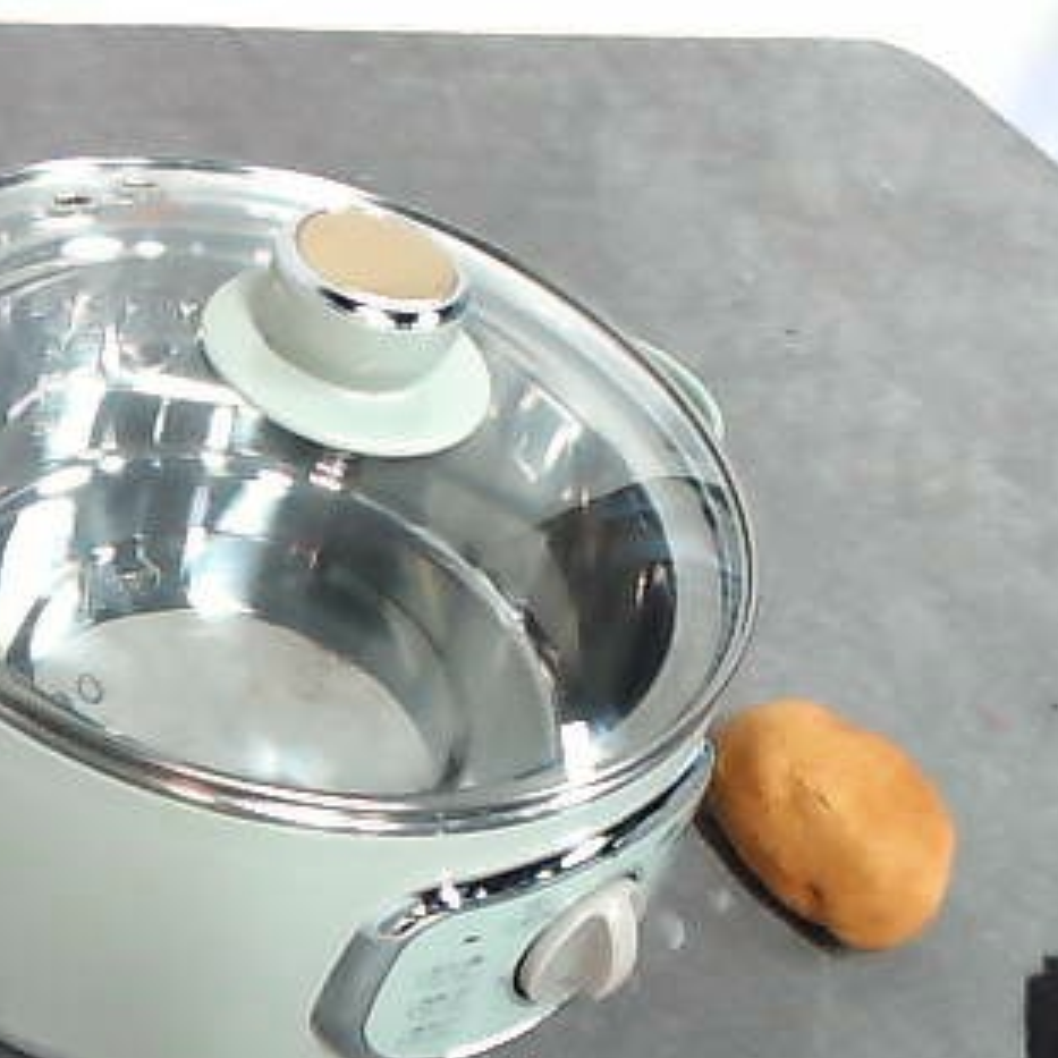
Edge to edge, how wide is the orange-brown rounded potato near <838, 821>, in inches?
2.5 inches
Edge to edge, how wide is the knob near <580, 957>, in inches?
1.3 inches
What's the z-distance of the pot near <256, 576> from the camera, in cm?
50.5 centimetres
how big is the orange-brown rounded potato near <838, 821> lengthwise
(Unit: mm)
92 millimetres
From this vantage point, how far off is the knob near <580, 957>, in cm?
37.2 centimetres
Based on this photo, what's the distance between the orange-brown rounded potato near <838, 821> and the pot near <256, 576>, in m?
0.205 metres
